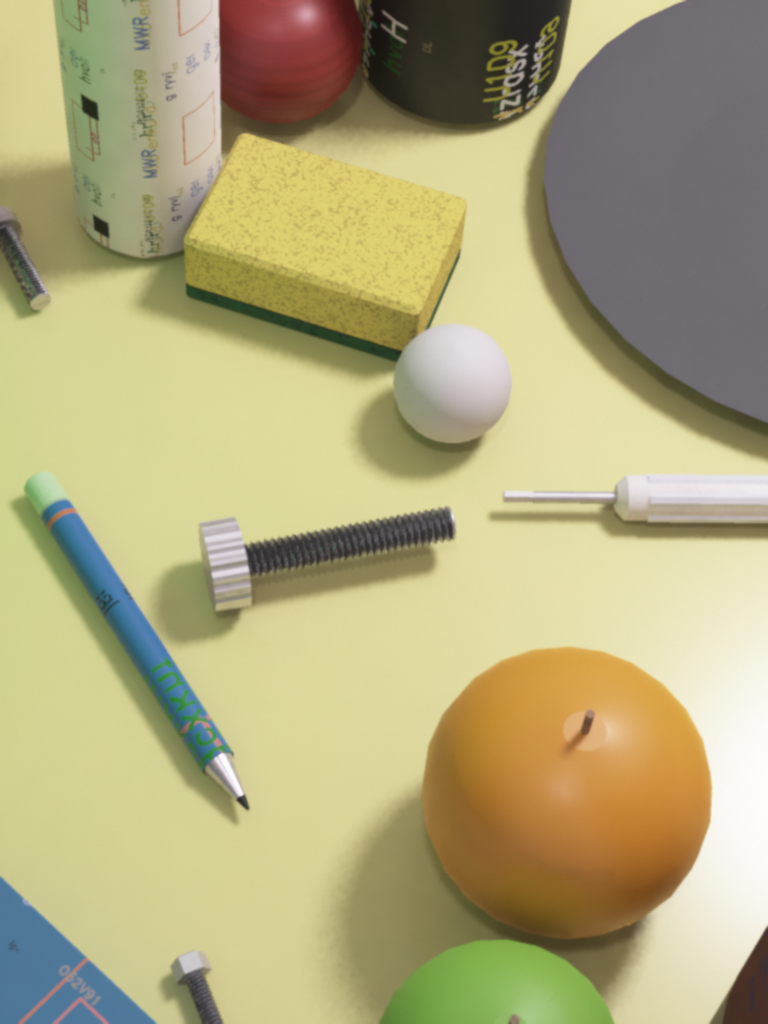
Prompt: How much distance separates the camera from the marker located at column 135, row 634?
Response: The depth is 620 mm.

Prompt: Compute the norm of the vector from the marker located at column 135, row 634 to the bolt located at column 306, row 548.
Response: 60 mm or so.

Prompt: The ball located at column 452, row 383 is how far from the camera?
Response: Around 649 mm.

Prompt: What's farther from the viewpoint: the spot at pixel column 286, row 509 or the spot at pixel column 709, row 61?
Response: The spot at pixel column 709, row 61 is farther.

Prompt: How far away does the bolt located at column 306, row 548 sit from the point where this was shot?
Response: It's about 631 mm away.

Prompt: I'd like the distance from the camera to the spot at pixel column 510, row 44.
Response: Close to 722 mm.

Prompt: Compute the depth of the spot at pixel column 694, row 516 in camera coordinates.
Response: I'd estimate 658 mm.

Prompt: What's the camera's distance to the spot at pixel column 165, row 564?
Response: Maybe 647 mm.

